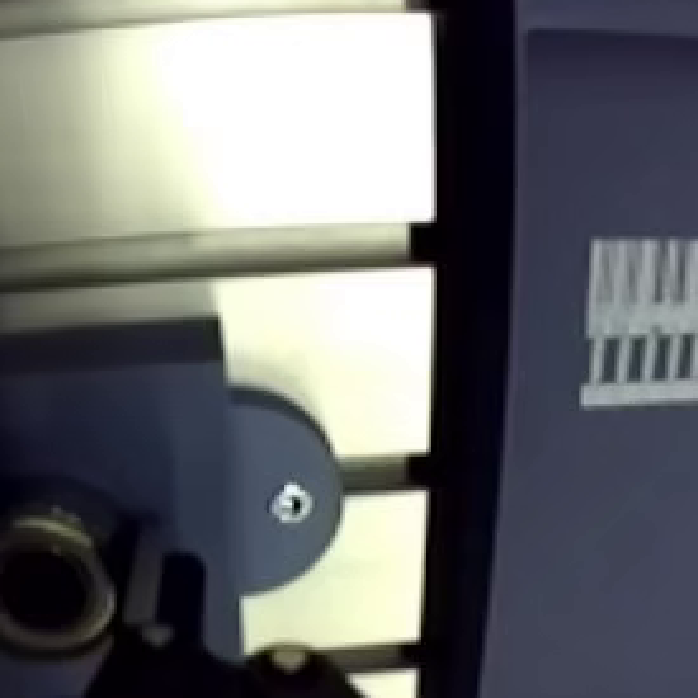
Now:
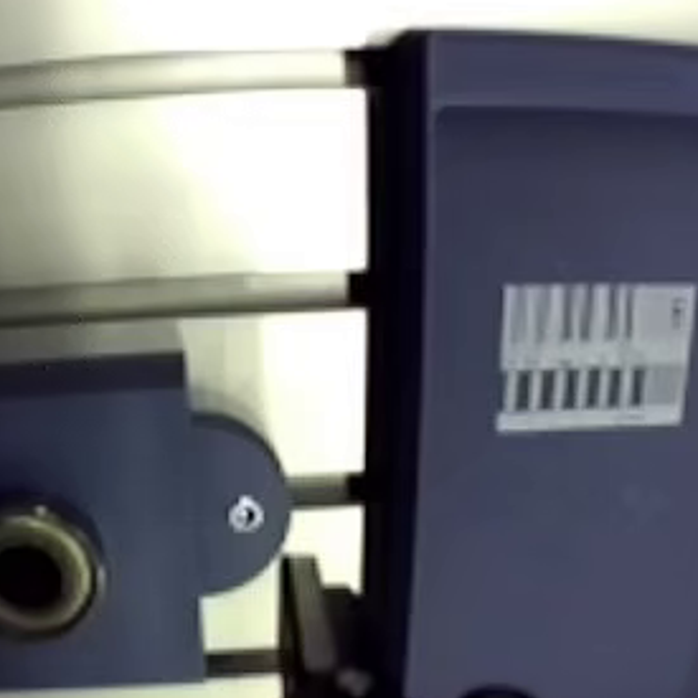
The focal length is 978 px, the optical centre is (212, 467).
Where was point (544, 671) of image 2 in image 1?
[620, 670]
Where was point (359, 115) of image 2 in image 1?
[425, 43]
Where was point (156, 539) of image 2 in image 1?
[194, 535]
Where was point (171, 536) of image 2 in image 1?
[212, 532]
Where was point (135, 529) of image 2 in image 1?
[171, 524]
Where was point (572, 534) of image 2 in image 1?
[656, 520]
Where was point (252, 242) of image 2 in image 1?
[302, 189]
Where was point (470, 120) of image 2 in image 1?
[559, 48]
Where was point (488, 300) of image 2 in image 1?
[574, 257]
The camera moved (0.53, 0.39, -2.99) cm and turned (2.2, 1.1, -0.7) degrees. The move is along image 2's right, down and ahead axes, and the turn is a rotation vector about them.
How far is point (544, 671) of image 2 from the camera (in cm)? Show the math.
In image 1: (620, 670)
Lens distortion: too large to triangulate
Estimated depth ~ 25.6 cm
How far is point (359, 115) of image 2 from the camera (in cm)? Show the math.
In image 1: (425, 43)
Lens distortion: too large to triangulate
Estimated depth ~ 19.9 cm
